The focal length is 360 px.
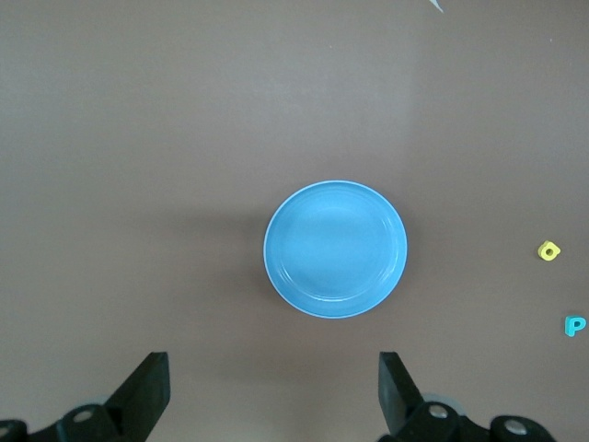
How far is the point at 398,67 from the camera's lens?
465 millimetres

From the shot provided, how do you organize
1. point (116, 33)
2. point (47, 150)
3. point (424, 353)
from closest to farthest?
1. point (116, 33)
2. point (47, 150)
3. point (424, 353)

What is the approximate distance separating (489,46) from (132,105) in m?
0.475

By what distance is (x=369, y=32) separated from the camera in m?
0.456

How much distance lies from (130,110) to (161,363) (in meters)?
0.427

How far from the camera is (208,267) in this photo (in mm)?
519

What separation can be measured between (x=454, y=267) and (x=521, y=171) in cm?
16.2

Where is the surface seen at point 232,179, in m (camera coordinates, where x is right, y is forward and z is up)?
(-0.090, 0.494, 0.063)

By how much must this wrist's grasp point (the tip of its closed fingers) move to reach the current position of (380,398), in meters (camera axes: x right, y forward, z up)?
(0.045, -0.017, -0.010)

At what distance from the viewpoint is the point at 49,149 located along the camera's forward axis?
48.4cm

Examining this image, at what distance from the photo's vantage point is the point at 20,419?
56.9cm

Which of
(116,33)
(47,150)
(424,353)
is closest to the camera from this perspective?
(116,33)

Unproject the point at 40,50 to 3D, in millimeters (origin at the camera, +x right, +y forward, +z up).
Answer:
(-332, 458, 226)

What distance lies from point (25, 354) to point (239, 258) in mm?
371

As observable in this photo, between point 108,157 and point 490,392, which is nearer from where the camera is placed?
point 108,157

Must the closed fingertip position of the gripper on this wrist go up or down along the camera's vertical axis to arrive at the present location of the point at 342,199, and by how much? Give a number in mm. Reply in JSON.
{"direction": "up", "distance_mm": 98}

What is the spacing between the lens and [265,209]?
50.2 centimetres

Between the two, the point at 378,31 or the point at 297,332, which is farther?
the point at 297,332

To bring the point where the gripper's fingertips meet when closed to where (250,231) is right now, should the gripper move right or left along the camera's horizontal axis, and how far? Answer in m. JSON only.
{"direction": "left", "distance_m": 0.056}

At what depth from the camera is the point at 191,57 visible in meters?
0.461

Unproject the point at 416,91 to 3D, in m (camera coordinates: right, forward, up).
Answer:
(0.158, 0.472, 0.177)

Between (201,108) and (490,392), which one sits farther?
(490,392)

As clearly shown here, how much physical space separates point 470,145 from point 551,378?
398 millimetres

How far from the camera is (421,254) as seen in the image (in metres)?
0.518

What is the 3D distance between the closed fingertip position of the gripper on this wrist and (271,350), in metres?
0.406

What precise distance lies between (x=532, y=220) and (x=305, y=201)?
32.9 cm

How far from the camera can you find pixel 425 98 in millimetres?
473
